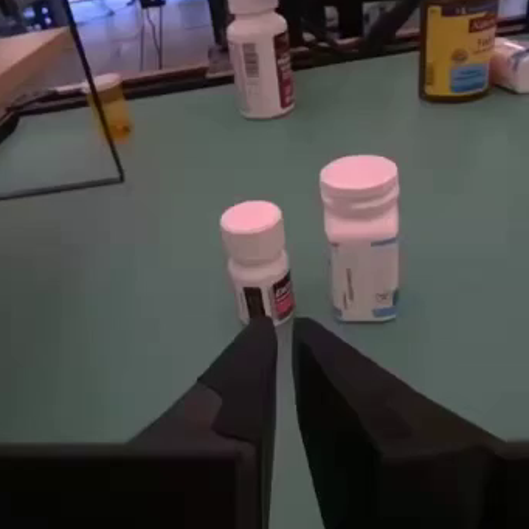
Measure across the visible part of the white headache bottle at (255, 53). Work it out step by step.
Real size ≈ 6.5 cm
Opposite edges: (230, 57), (290, 48)
Apparent size = sqrt((290 - 230)^2 + (57 - 48)^2) = 61 px
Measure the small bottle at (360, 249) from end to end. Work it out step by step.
Real size ≈ 8.6 cm
Opposite edges: (359, 155), (362, 320)
Apparent size = sqrt((362 - 359)^2 + (320 - 155)^2) = 165 px
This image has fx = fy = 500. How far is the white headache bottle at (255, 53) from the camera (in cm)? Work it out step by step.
Distance from the camera = focal length * real size / apparent size = 500 * 6.5 / 61 = 53.3 cm
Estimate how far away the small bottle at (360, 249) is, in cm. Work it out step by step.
Distance from the camera = focal length * real size / apparent size = 500 * 8.6 / 165 = 26.1 cm
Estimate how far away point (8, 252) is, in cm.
39.9
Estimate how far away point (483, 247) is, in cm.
30.2
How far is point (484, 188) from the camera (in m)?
0.355
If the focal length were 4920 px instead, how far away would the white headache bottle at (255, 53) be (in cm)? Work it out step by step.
Distance from the camera = focal length * real size / apparent size = 4920 * 6.5 / 61 = 524.3 cm
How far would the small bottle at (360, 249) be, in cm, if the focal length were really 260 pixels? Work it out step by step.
Distance from the camera = focal length * real size / apparent size = 260 * 8.6 / 165 = 13.6 cm
